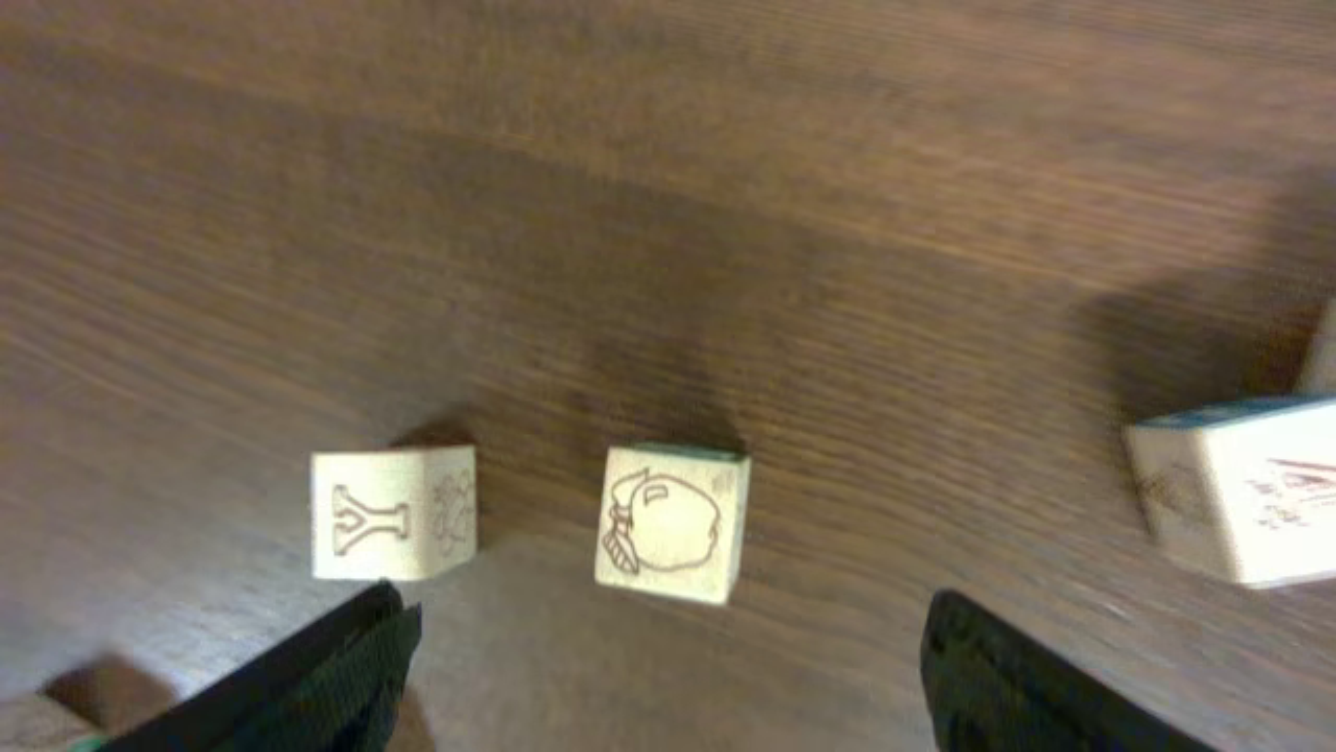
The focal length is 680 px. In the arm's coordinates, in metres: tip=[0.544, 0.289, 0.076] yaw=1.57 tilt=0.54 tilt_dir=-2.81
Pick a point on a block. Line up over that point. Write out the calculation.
Block: pixel (675, 487)
Where the gripper would land: (709, 557)
Gap right in the image ≈ -0.008 m
Gap up in the image ≈ 0.014 m
Image right, in the arm's axes = (cos(yaw), sin(yaw)) = (cos(1.57), sin(1.57)) = (0.001, 1.000)
Image up, in the arm's axes = (-sin(yaw), cos(yaw)) = (-1.000, 0.001)
Move = gap right × image right + gap up × image up = -0.008 × (0.001, 1.000) + 0.014 × (-1.000, 0.001) = (-0.014, -0.008) m
Target = tip + move = (0.544, 0.289) + (-0.014, -0.008) = (0.530, 0.281) m
Distance to move = √((-0.014)² + (-0.008)²) = 0.016 m
Lined up to begin with (within 0.02 m)? 0.016 < 0.02, so yes
